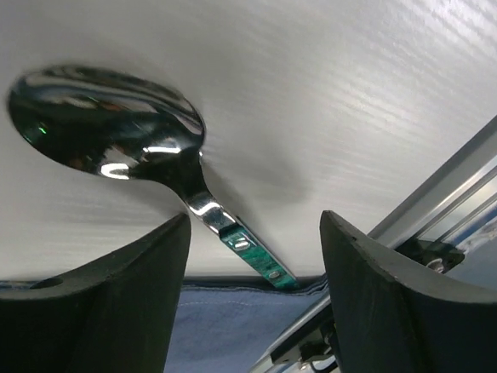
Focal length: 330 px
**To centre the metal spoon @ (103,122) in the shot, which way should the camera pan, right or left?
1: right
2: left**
2: left

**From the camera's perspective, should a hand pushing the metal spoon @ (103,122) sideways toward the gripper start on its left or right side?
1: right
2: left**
2: left

